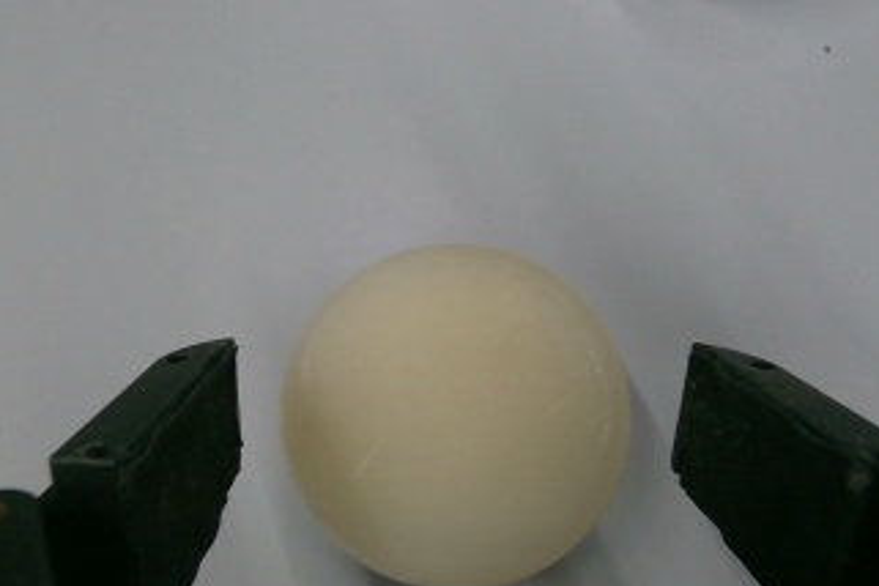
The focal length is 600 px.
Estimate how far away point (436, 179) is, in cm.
16.4
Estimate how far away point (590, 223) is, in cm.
15.7
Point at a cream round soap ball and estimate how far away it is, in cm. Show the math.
Location: (458, 392)
Edge pixels: (286, 418), (628, 418)
Apparent size = 628 − 286 = 342 px
True size ≈ 6.4 cm
Distance = focal length × true size ÷ apparent size = 600 × 6.4 ÷ 342 = 11.2 cm
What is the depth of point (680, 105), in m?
0.166
